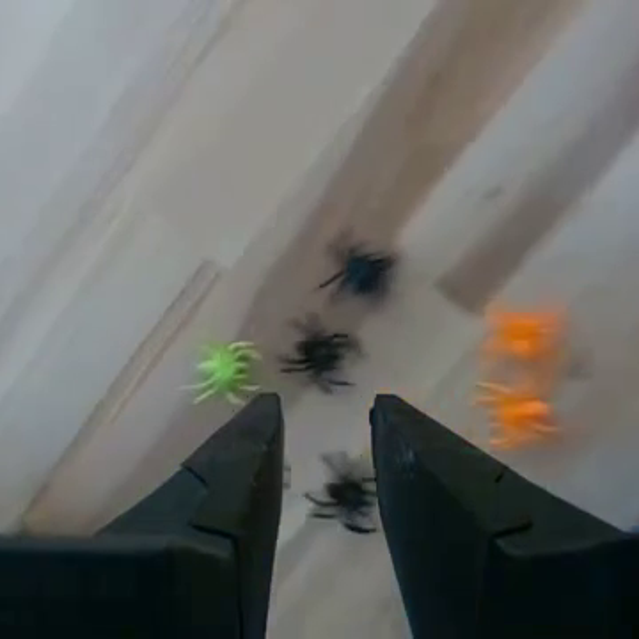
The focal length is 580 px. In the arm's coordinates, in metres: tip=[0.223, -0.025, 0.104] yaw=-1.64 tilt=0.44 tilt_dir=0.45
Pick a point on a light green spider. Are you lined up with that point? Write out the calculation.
Light green spider: pixel (228, 357)
Spot straight below the gripper: (377, 380)
Gap right in the picture ≈ -0.061 m
Gap up in the picture ≈ 0.009 m
Picture right, in the arm's axes = (cos(yaw), sin(yaw)) = (cos(-1.64), sin(-1.64)) = (-0.069, -0.998)
Picture up, in the arm's axes = (-sin(yaw), cos(yaw)) = (0.998, -0.069)
Move = gap right * picture right + gap up * picture up = -0.061 * (-0.069, -0.998) + 0.009 * (0.998, -0.069) = (0.013, 0.060) m
Goal = tip + move = (0.223, -0.025) + (0.013, 0.060) = (0.236, 0.035) m
Length of the move = sqrt(0.013^2 + 0.060^2) = 0.061 m
Lined up (within 0.02 m)? 0.061 >= 0.02, so no
